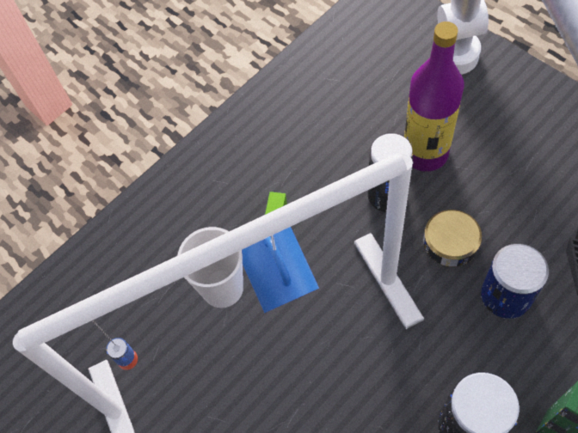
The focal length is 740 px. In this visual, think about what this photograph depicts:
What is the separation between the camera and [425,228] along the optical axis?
1148 millimetres

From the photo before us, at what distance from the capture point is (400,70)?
1327 millimetres

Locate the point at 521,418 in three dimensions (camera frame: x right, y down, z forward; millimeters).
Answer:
(322, 281, 1037)

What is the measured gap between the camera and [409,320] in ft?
3.612

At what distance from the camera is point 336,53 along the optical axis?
4.445ft

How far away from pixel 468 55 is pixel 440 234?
34.9 cm

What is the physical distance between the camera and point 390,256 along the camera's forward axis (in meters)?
1.033

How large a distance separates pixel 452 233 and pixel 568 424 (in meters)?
0.327

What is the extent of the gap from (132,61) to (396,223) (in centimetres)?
169.0

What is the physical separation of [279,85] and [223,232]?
57.0cm

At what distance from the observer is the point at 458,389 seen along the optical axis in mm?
919

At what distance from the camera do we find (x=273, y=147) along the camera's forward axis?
1.272 metres

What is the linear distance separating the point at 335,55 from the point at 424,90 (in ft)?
1.101

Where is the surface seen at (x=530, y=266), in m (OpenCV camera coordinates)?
(0.329, 0.069, 1.022)

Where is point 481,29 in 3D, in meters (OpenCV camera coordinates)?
(0.316, -0.308, 1.226)

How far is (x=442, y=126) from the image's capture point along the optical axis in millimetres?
1114

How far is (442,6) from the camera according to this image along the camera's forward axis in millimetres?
1225

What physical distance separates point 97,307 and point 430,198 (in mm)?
626
